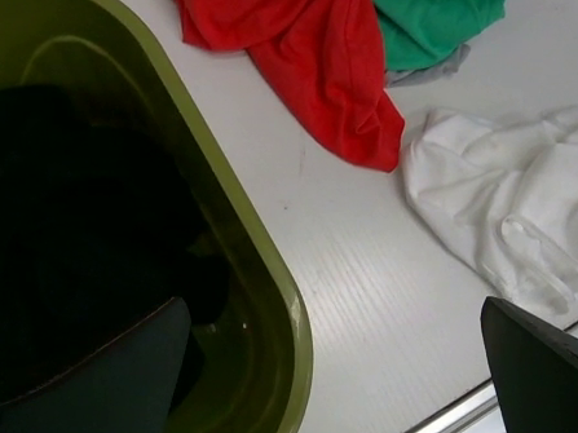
**Quick one: left or right to line the gripper up with the green basket at (7, 26)?**
left

**Quick check: if the gripper pushes 7 cm straight ahead, do the fingertips stop short of the green basket at (7, 26)? Return a boolean.**
true

